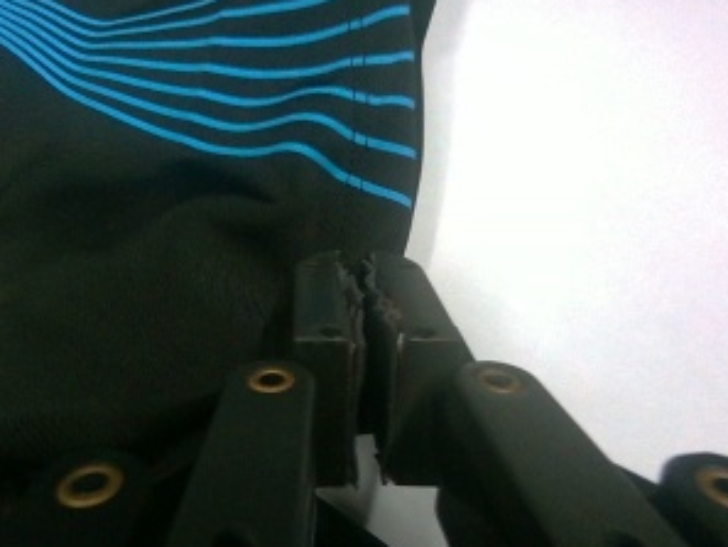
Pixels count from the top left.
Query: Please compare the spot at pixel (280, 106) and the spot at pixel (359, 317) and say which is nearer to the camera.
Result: The spot at pixel (359, 317) is the nearer one.
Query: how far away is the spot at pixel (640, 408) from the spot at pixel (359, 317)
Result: Roughly 6.5 centimetres.
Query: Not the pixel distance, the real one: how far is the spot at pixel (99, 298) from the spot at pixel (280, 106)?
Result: 6.0 centimetres or so.
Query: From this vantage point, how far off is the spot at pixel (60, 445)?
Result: Its depth is about 8.5 centimetres.
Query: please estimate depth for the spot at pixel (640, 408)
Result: 11.2 centimetres from the camera.
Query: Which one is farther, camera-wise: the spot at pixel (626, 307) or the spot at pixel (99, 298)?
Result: The spot at pixel (626, 307).
